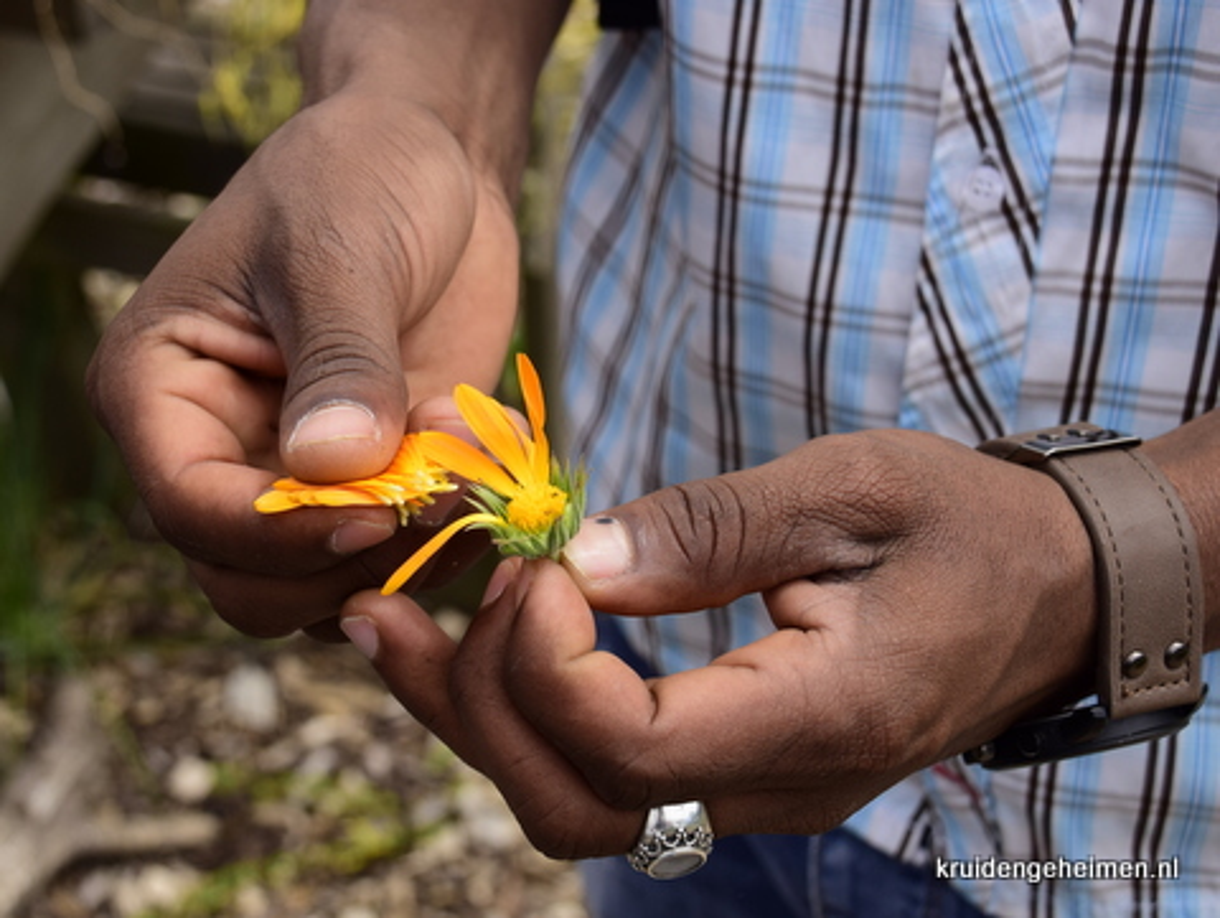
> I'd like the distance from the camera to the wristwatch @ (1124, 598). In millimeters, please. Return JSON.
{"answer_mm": 417}
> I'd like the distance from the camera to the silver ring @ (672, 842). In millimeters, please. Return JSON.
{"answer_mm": 420}
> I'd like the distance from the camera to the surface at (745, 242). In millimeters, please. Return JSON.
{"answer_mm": 506}
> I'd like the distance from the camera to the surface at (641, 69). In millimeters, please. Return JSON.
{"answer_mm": 567}
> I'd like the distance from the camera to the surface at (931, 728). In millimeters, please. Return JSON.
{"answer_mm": 417}
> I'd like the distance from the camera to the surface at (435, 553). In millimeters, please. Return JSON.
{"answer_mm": 459}
